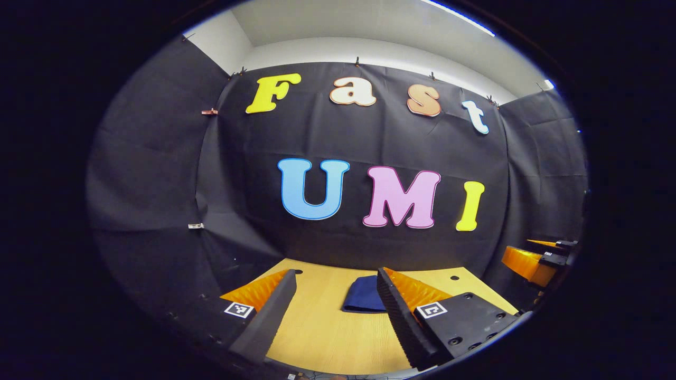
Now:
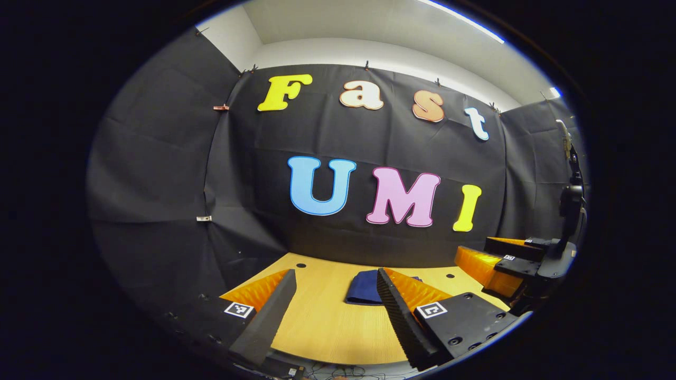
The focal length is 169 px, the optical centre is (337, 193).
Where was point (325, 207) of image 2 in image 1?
[319, 211]
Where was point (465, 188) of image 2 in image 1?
[467, 185]
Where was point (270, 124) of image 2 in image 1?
[259, 127]
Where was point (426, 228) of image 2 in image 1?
[428, 229]
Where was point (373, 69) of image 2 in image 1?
[363, 65]
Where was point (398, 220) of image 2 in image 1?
[397, 222]
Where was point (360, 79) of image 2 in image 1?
[351, 75]
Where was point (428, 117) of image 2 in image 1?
[424, 112]
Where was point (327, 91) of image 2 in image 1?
[317, 89]
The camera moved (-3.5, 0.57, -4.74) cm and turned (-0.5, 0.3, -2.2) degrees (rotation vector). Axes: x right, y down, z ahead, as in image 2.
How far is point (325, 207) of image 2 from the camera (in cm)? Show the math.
In image 1: (319, 211)
Lens distortion: small
Corrected for the turn = (319, 211) rotated by (0.5, -0.3, 2.2) degrees = (317, 209)
Disparity in x = 317 − 325 = -8 px, too small to triangulate
Estimated depth ≈ 85.0 cm
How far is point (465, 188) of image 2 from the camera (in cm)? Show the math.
In image 1: (467, 185)
Lens distortion: too large to triangulate
Estimated depth ≈ 74.1 cm
